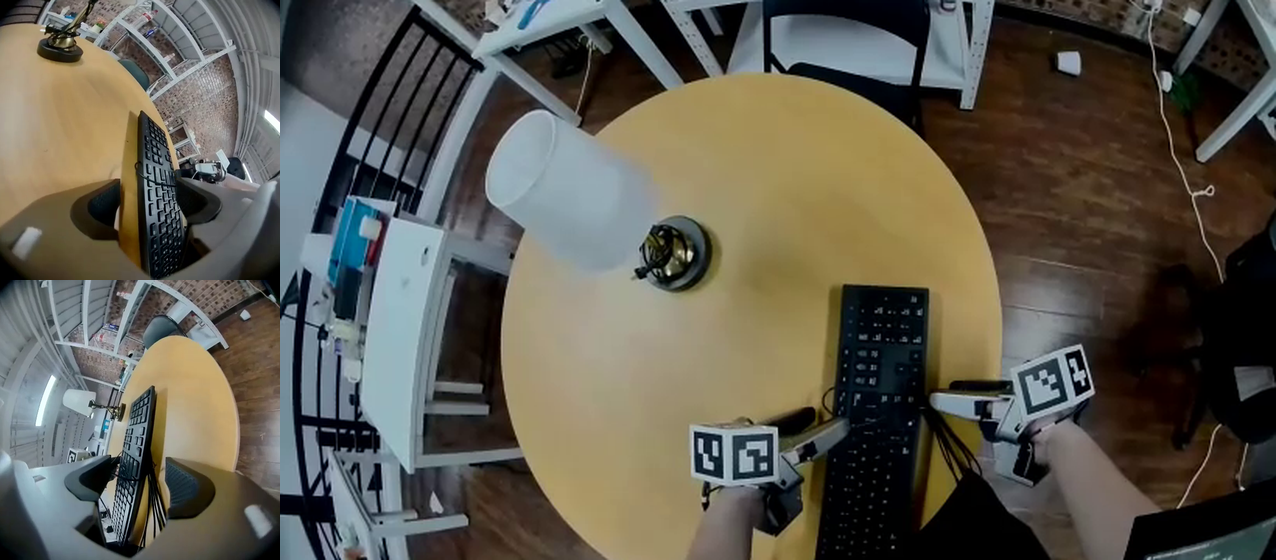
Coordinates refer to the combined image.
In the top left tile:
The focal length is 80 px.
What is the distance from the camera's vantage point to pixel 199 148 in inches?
100.57

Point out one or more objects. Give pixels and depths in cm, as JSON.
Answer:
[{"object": "keyboard", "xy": [158, 202], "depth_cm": 11.3}]

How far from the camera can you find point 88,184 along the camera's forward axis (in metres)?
0.083

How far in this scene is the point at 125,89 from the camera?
27.3cm

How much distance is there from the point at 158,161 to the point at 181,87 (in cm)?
171.6

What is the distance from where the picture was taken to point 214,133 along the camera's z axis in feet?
6.466

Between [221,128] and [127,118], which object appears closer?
[127,118]

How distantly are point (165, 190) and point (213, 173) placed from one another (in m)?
0.167

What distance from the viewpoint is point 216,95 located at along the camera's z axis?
1226 millimetres

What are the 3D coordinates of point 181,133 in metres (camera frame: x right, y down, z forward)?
(1.167, -0.191, 2.136)

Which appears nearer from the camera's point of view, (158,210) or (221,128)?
(158,210)

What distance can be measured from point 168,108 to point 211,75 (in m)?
1.140

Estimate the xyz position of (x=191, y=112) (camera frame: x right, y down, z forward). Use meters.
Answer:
(1.192, -0.632, 1.654)

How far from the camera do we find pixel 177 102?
1.547 m

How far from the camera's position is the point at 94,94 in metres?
0.154

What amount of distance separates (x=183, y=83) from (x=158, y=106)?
0.675 metres

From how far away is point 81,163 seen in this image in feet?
0.294
